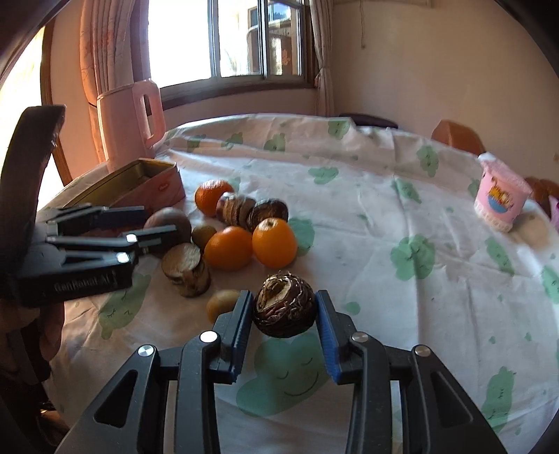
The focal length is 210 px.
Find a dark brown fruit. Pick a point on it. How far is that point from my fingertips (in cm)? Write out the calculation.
Where the fingertips would meet: pixel (283, 299), depth ≈ 12.9 cm
Dark brown fruit: pixel (285, 306), depth ≈ 9.9 cm
Ahead = object depth - fingertip depth = 9.9 - 12.9 = -3.0 cm
Right of the fingertips ≈ 0.0 cm
Down from the fingertips ≈ -0.5 cm
Total distance = √(ahead² + right² + down²) = √((-3.0)² + 0.0² + (-0.5)²) = 3.0 cm
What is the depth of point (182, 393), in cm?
4.4
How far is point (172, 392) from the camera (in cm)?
11.1
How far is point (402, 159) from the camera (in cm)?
30.8
